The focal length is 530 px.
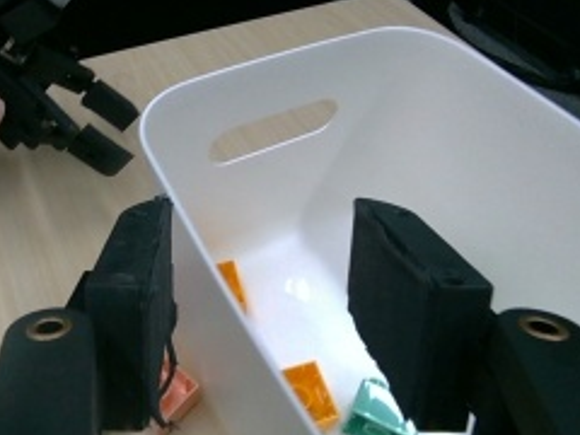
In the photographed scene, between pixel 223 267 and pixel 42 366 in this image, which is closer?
pixel 42 366

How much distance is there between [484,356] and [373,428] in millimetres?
224

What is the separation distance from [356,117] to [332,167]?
0.04 meters

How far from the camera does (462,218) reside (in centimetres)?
32.2

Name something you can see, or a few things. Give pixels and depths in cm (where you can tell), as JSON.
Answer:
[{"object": "bin wall", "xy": [189, 206]}, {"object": "green brick", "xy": [378, 419], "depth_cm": 27.8}]

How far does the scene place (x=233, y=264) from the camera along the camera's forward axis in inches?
12.30

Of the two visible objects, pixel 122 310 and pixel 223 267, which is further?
pixel 223 267

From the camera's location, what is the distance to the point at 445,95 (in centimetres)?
29.8

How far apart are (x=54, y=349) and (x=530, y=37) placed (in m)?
1.88

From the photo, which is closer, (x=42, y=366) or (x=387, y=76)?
(x=42, y=366)

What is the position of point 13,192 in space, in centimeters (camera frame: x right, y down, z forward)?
(-20.4, -1.9, 36.4)

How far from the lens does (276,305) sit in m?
0.33

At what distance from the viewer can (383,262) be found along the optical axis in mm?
89

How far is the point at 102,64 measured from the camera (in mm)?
475

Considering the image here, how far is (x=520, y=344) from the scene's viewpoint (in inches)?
2.71

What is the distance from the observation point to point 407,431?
27.8 cm

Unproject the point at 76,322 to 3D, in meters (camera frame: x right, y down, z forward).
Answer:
(-0.028, 0.014, 0.066)

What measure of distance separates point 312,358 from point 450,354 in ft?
0.80
